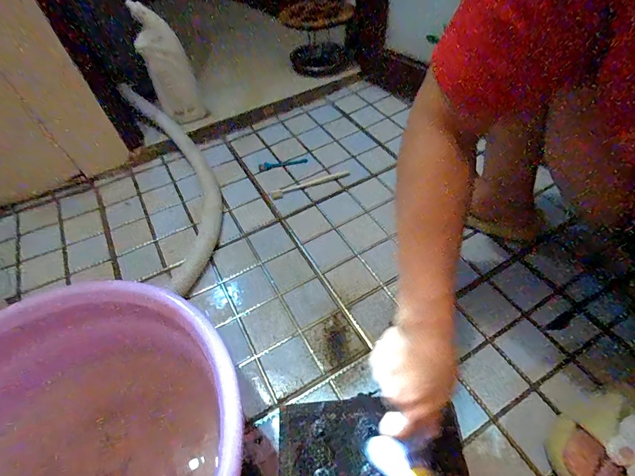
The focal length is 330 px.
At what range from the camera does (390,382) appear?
312 mm

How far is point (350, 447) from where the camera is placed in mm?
384

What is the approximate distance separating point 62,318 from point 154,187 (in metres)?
0.366

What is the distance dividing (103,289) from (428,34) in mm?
794

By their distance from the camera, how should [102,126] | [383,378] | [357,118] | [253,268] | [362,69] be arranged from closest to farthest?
[383,378] < [253,268] < [102,126] < [357,118] < [362,69]

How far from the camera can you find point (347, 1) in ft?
2.709

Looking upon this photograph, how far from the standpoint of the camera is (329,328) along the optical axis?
0.491 meters

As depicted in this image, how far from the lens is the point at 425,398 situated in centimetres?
30.1

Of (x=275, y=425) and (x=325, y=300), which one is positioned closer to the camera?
(x=275, y=425)

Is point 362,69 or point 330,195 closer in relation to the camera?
point 330,195

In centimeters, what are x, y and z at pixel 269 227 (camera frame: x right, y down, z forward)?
(-9.1, -2.0, 61.4)

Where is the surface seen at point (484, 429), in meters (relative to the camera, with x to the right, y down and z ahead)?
(0.204, 0.234, 0.399)

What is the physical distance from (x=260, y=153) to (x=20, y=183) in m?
0.472

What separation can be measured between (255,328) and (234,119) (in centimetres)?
53.5

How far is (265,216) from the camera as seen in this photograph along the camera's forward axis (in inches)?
24.72

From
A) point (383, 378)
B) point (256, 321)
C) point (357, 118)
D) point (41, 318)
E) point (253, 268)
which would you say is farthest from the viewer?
point (357, 118)

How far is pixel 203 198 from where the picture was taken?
2.147 feet

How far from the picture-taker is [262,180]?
0.689 m

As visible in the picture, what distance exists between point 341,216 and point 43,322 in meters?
0.460

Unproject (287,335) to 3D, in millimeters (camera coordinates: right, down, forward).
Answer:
(-44, 145, 486)

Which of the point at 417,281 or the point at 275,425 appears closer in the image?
the point at 275,425

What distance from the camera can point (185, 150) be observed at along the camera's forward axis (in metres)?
0.741

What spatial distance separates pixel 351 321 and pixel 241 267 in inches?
8.18
